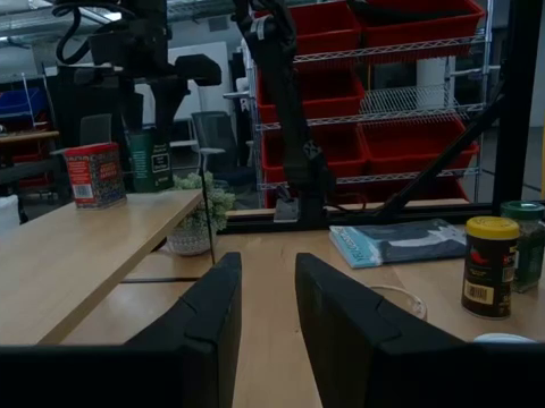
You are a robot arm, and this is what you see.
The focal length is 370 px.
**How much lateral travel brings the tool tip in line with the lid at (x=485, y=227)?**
The lateral move that lines the hand up with the lid at (x=485, y=227) is 25.2cm right.

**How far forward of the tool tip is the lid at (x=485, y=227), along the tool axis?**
To be level with the lid at (x=485, y=227), the gripper must still advance 26.5cm.

